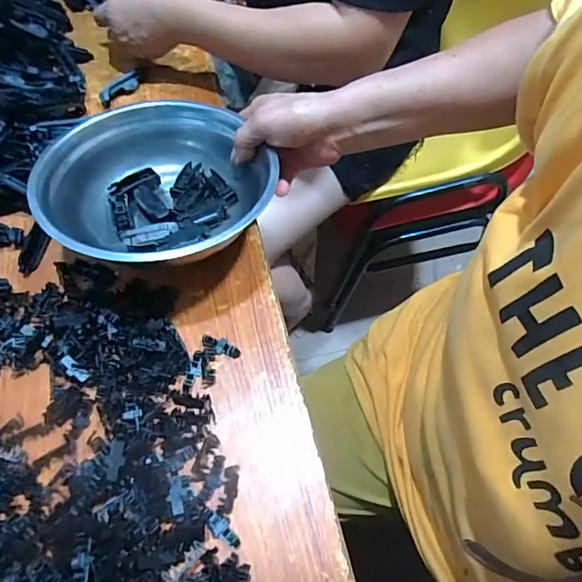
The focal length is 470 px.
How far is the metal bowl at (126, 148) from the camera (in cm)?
42.5
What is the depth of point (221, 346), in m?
0.40
